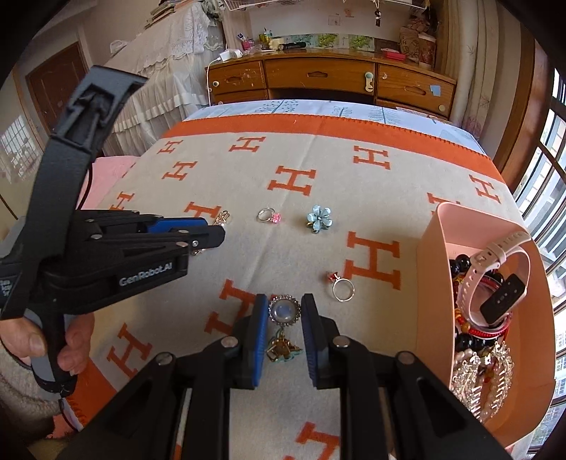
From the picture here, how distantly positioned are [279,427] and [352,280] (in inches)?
4.53

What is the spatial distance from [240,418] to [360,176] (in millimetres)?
244

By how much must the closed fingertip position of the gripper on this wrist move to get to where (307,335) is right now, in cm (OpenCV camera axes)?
(1.0, 0.5, -3.8)

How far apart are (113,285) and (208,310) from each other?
0.089m

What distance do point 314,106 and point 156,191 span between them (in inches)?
12.70

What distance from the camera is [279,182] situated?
225 millimetres

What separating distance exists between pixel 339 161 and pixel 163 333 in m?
0.251

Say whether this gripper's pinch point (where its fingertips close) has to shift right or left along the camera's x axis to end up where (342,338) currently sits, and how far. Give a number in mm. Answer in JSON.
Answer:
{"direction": "right", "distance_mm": 23}

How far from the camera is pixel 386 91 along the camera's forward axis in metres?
0.640

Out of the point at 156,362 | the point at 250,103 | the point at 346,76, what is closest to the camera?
the point at 156,362

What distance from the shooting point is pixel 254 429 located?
0.099m

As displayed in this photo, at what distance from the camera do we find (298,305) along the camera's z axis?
0.122 metres

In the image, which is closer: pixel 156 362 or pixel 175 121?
pixel 156 362

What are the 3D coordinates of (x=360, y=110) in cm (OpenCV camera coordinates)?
(14.5, -25.2, 33.4)

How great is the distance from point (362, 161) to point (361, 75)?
73.2 centimetres

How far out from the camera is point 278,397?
0.111 m

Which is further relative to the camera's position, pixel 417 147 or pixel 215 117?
pixel 215 117

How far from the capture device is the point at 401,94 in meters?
0.620

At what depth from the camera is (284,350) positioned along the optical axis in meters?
0.122

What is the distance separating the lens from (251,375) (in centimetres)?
6.6

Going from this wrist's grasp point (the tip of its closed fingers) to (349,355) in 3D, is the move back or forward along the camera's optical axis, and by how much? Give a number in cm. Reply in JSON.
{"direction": "back", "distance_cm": 6.1}

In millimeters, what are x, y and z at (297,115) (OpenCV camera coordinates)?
(24, -223, 328)

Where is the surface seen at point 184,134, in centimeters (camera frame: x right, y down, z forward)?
(-19.8, -21.8, 36.0)

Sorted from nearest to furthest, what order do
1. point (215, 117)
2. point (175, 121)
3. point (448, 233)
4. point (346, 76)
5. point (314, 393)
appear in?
point (314, 393) → point (448, 233) → point (215, 117) → point (346, 76) → point (175, 121)

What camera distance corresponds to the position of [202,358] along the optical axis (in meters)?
0.067

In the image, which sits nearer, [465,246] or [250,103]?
[465,246]

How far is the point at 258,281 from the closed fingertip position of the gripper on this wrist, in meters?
0.039
